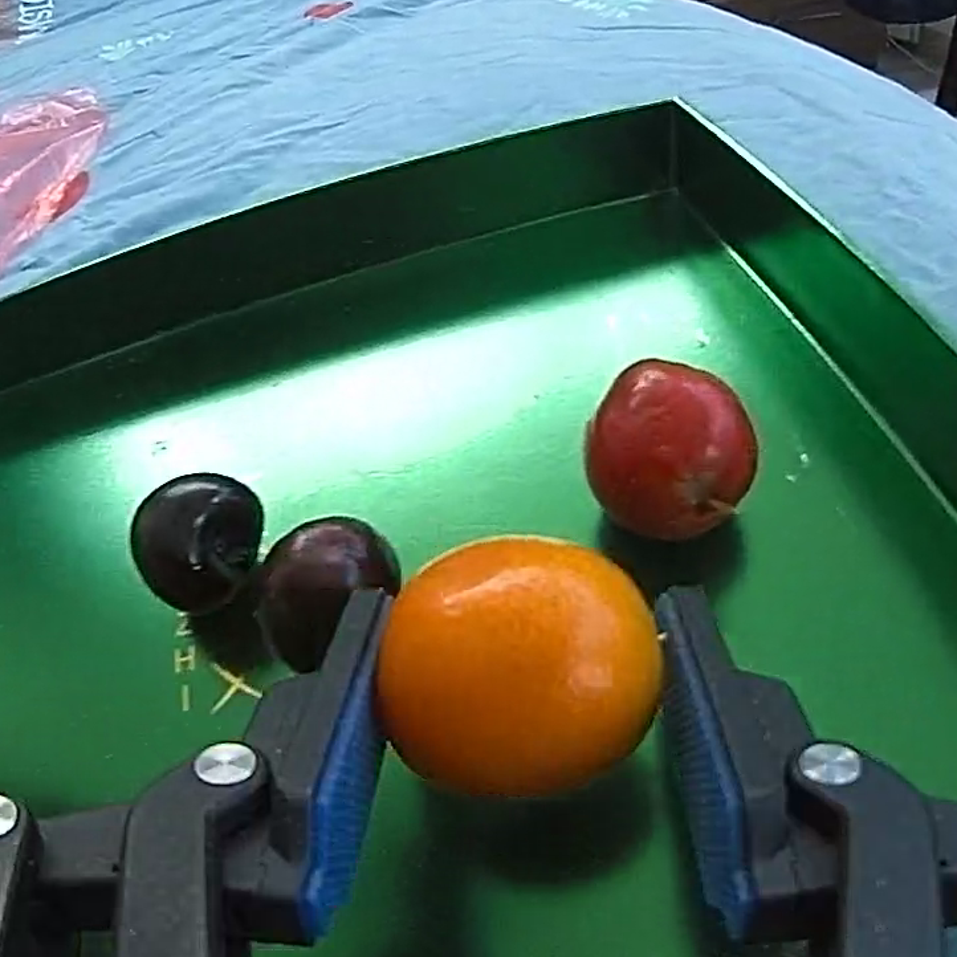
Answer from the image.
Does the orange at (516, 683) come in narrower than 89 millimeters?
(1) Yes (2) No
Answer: 1
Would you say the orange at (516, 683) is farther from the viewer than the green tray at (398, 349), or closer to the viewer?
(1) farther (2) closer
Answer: 2
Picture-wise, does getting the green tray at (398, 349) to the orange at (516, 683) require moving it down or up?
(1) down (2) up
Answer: 1
